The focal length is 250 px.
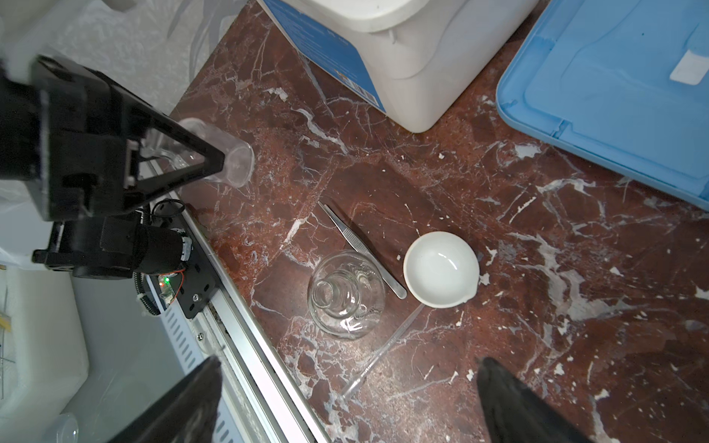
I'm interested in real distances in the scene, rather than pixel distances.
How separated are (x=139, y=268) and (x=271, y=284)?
0.174 metres

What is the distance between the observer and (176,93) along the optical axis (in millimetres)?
541

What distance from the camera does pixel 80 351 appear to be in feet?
1.400

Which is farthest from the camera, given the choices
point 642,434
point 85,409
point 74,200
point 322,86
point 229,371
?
point 85,409

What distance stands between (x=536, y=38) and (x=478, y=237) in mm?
198

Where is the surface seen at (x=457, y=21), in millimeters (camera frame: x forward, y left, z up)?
(189, -75, 136)

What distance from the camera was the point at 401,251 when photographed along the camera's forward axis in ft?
0.915

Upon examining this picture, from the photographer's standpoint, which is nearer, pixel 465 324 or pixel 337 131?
pixel 465 324

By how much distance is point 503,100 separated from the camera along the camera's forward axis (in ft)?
0.872

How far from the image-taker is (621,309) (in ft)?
0.684

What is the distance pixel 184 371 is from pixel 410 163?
0.400 meters

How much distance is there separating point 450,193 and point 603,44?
183 mm

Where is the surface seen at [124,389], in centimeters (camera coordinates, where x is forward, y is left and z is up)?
(38.2, 35.7, -24.4)

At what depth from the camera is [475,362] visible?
23.5cm

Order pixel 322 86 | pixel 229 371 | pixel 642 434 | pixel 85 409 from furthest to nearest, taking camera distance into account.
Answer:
1. pixel 85 409
2. pixel 322 86
3. pixel 229 371
4. pixel 642 434

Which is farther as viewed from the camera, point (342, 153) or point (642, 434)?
point (342, 153)

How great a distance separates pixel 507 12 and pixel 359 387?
36.8 centimetres

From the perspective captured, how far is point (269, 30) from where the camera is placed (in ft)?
1.438

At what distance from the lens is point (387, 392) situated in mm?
254

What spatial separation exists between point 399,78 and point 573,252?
203mm

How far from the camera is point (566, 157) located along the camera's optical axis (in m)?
0.243

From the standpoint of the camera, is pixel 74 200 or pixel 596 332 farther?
pixel 596 332

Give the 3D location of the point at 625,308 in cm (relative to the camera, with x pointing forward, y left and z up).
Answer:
(20.8, -21.3, -6.4)
